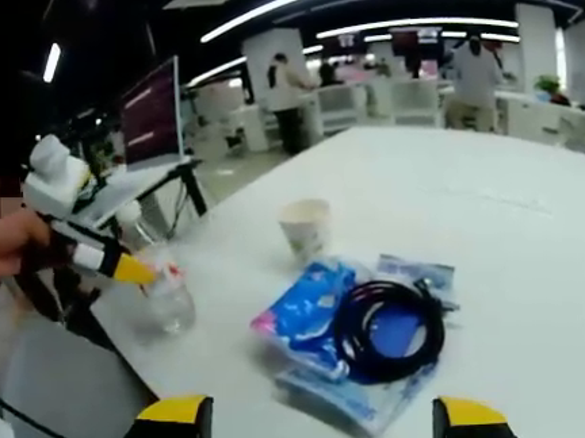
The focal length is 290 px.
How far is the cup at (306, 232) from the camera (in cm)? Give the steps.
True span ≈ 5.8 cm
Edge pixels: (283, 232), (328, 232)
Span in pixels = 328 - 283 = 45 px
Depth = focal length * true span / span in pixels = 290 * 5.8 / 45 = 37.4 cm
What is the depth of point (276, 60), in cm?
264.1
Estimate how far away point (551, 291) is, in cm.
27.2
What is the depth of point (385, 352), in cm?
26.2
